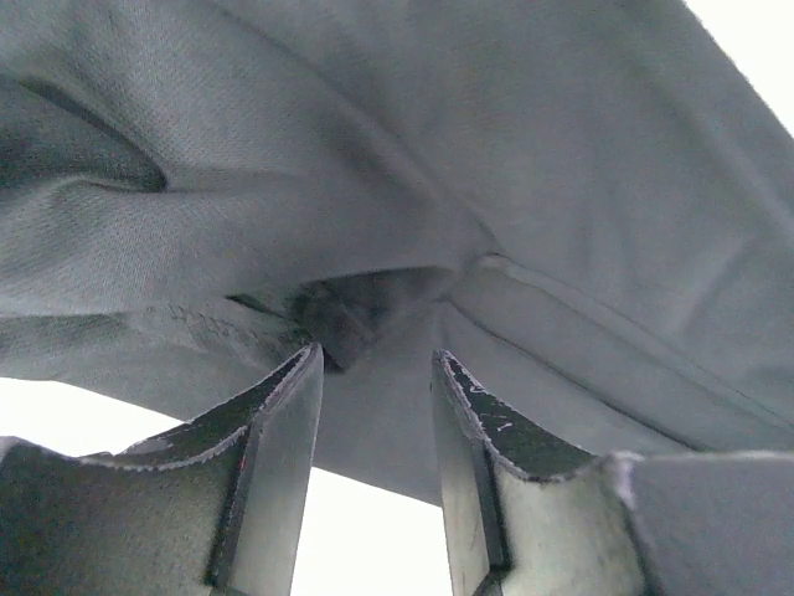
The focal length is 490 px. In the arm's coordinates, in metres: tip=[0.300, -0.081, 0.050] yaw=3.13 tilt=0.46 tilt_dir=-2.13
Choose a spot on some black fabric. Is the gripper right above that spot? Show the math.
Black fabric: pixel (536, 189)
Where the gripper would land: (353, 296)
Offset right in the picture: about 0.070 m
Offset up in the picture: about 0.038 m
Picture right, in the arm's axes = (cos(yaw), sin(yaw)) = (cos(3.13), sin(3.13)) = (-1.000, 0.012)
Picture up, in the arm's axes = (-sin(yaw), cos(yaw)) = (-0.012, -1.000)
Move = offset right * picture right + offset up * picture up = 0.070 * (-1.000, 0.012) + 0.038 * (-0.012, -1.000) = (-0.070, -0.037) m
Goal = tip + move = (0.300, -0.081) + (-0.070, -0.037) = (0.230, -0.118) m
Distance to move = sqrt((-0.070)^2 + (-0.037)^2) = 0.079 m
Lined up (within 0.02 m)? 0.079 >= 0.02, so no
